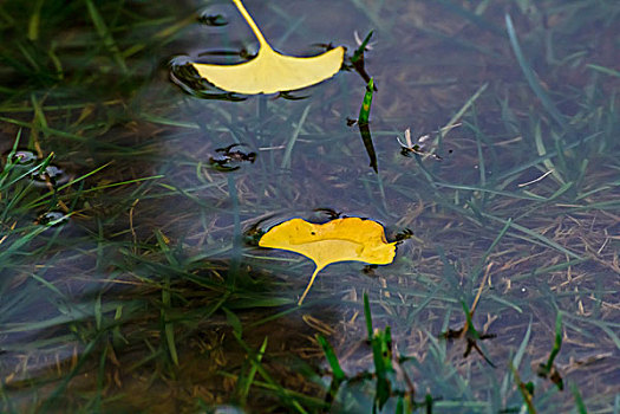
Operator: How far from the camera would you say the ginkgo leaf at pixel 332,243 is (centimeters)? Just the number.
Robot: 54.3
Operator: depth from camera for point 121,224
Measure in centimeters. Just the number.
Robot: 56.8
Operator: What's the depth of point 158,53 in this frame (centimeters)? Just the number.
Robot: 66.4
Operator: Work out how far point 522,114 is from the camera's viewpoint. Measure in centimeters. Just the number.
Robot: 61.1
